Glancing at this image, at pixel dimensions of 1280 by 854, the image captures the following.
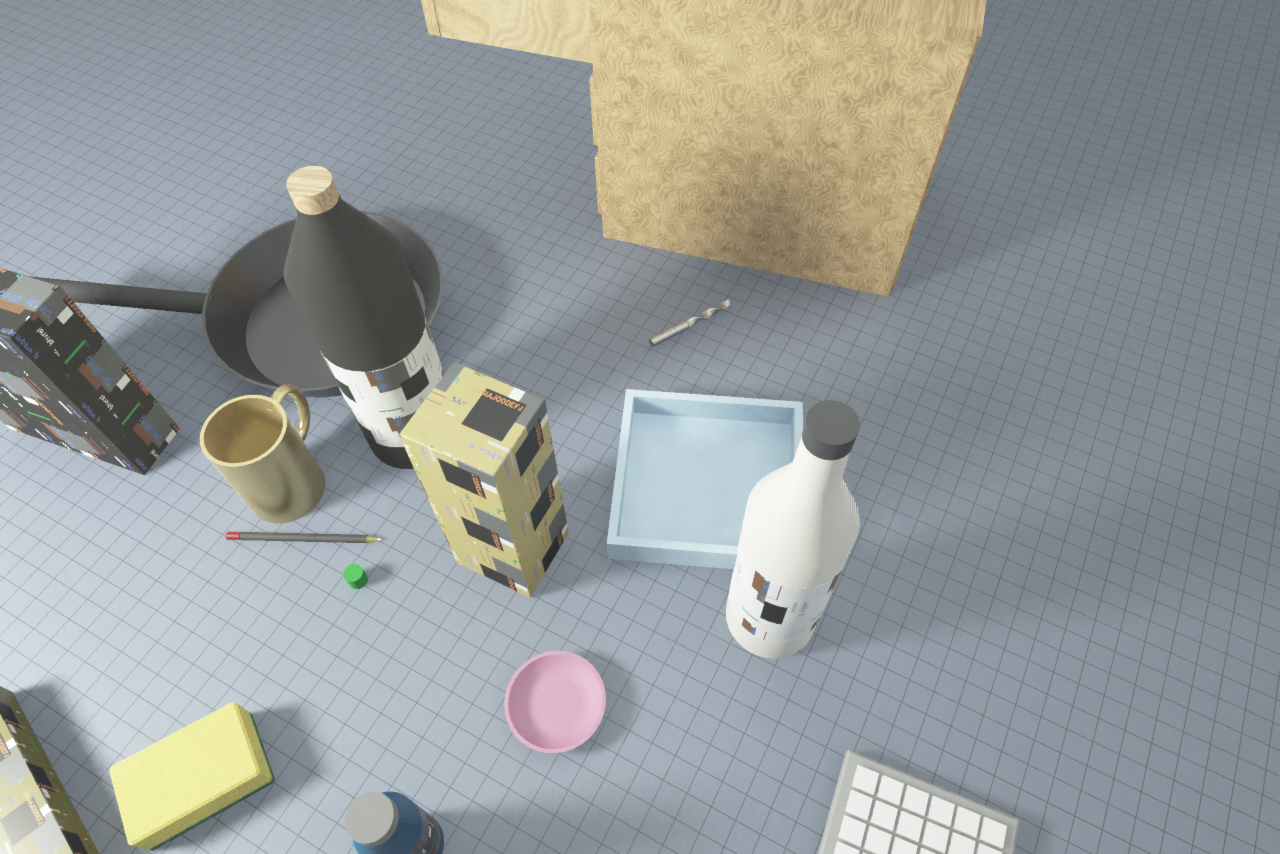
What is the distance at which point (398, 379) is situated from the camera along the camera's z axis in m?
0.715

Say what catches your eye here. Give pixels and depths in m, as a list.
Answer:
- sponge (190, 777): 0.646 m
- mug (275, 473): 0.736 m

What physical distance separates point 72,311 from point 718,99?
1.870 feet

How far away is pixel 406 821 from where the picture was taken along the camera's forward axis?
0.567 m

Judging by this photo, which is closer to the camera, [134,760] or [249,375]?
[134,760]

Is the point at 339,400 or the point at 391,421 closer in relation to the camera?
the point at 391,421

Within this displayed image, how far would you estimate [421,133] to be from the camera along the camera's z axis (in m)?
1.085

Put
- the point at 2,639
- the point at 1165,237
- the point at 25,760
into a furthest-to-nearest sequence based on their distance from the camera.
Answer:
1. the point at 1165,237
2. the point at 2,639
3. the point at 25,760

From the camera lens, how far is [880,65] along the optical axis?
2.370 feet

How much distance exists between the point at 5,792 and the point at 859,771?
24.72 inches

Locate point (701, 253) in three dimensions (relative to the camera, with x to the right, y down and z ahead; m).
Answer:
(0.068, -0.191, 0.963)

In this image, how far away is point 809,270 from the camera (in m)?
0.937

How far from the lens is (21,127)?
109.8cm

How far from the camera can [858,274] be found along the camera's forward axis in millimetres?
921

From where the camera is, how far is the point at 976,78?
113.3 centimetres

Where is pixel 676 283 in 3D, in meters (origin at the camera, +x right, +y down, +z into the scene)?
(0.040, -0.155, 0.948)

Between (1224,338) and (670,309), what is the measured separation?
0.571m

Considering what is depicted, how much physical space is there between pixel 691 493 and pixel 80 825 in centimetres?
54.4
